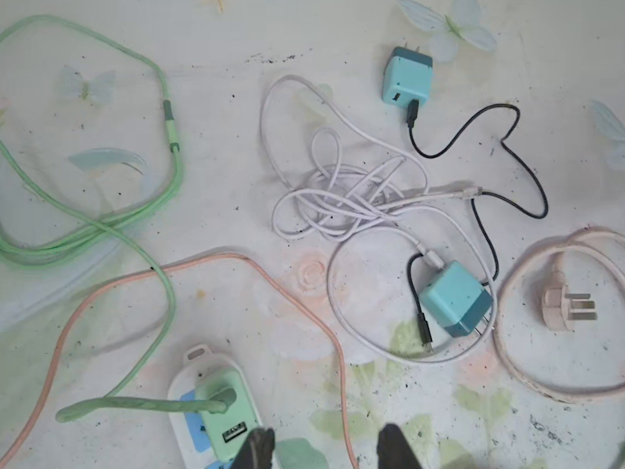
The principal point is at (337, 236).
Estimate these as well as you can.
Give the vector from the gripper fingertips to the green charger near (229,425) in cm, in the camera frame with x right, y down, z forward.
(-5.0, 4.7, 11.2)

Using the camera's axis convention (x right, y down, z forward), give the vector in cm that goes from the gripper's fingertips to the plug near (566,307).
(20.4, 1.2, 23.7)

